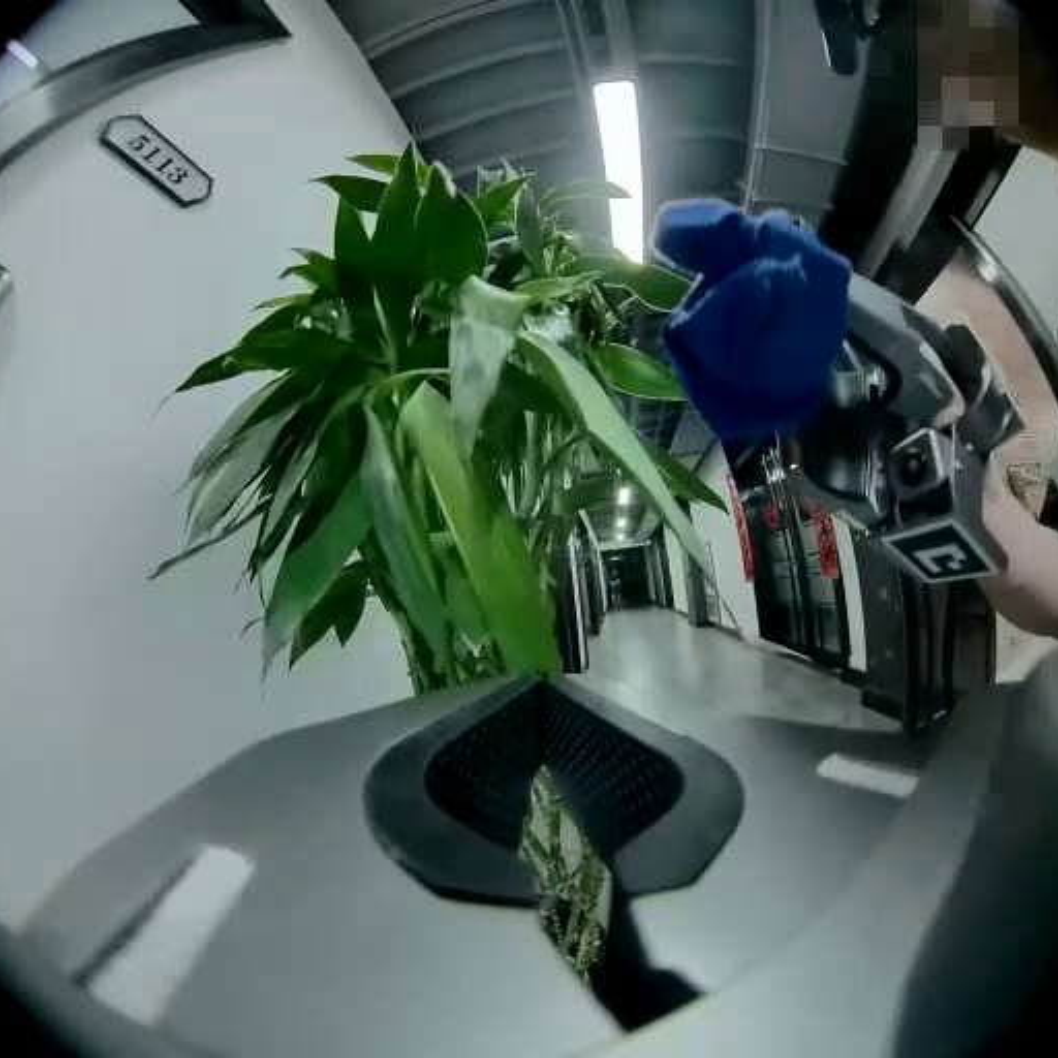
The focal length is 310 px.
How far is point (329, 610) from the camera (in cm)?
40.9
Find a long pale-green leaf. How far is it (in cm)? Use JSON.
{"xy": [501, 567], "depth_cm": 15.3}
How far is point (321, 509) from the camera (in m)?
0.180
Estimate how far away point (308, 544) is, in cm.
15.4
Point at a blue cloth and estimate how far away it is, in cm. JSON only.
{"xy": [757, 331], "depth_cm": 10.1}
